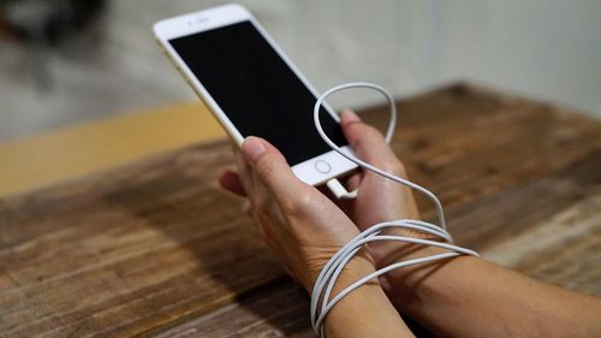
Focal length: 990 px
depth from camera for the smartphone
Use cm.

62.9 centimetres

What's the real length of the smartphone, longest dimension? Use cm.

14.5 centimetres

